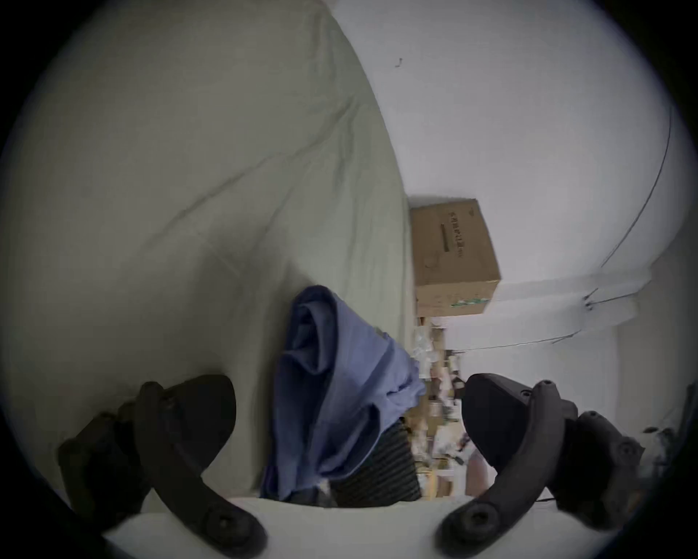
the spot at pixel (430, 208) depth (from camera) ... 1.283 metres
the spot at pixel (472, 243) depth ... 1.050 metres
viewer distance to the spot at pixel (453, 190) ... 1.142 metres
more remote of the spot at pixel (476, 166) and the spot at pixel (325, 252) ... The spot at pixel (476, 166)
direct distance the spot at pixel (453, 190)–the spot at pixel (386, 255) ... 1.049 metres
